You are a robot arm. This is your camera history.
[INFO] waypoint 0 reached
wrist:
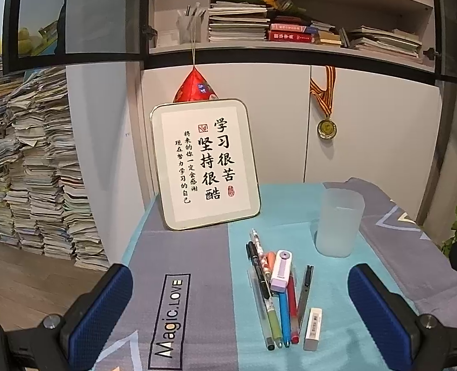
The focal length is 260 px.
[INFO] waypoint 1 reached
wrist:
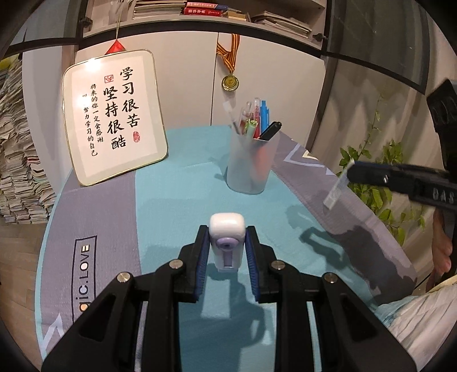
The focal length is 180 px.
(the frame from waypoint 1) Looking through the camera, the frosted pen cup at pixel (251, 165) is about 243 millimeters away.
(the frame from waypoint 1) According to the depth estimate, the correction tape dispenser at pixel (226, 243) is 109 millimeters from the camera.
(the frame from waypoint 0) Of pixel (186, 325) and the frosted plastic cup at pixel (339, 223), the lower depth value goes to pixel (186, 325).
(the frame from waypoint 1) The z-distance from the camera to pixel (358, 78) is 517 millimeters.
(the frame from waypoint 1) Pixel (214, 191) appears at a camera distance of 276 millimeters.
